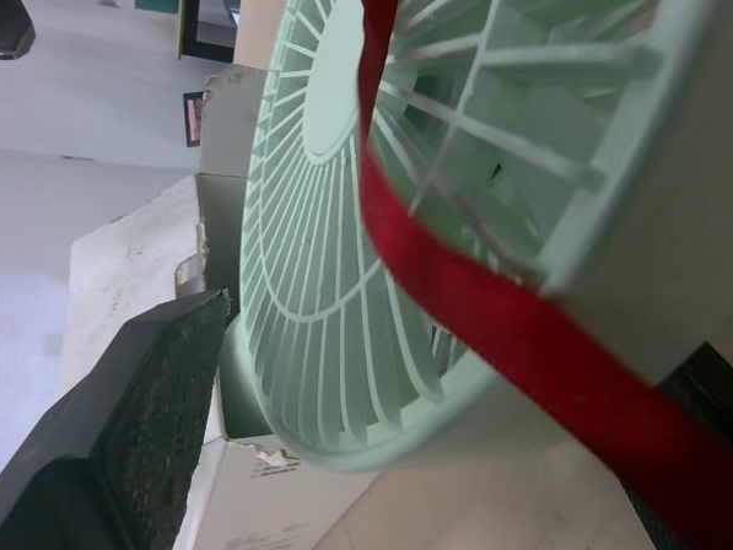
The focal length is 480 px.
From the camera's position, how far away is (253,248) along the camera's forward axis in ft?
0.474

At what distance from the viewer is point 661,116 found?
4.1 cm

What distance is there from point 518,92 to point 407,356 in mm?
39

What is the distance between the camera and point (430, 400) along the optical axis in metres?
0.063

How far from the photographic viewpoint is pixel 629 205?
4.3 centimetres

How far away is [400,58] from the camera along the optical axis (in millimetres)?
82

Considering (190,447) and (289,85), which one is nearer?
(190,447)

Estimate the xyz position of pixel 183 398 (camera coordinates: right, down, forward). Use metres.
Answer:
(-0.028, 0.019, 0.074)

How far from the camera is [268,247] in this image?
13.5 cm

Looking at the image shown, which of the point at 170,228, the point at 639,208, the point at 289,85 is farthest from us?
the point at 170,228

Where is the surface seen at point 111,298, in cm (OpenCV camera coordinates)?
(-12.6, 1.2, 23.7)

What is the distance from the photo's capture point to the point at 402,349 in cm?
7.2

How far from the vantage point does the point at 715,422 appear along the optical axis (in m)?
0.063

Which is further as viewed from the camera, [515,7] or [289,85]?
[289,85]

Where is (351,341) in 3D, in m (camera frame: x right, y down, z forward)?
(-0.003, 0.012, 0.083)

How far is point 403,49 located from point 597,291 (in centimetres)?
5.8

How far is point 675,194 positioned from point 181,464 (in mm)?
72

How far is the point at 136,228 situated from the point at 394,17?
8.54 inches

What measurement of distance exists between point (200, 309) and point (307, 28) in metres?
0.101

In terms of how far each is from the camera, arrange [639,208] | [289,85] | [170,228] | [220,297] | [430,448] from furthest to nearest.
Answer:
[170,228] > [289,85] > [220,297] > [430,448] > [639,208]

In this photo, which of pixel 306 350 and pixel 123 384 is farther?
pixel 306 350

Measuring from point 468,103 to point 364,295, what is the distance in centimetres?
3.5

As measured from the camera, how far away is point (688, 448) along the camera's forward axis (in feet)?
0.176
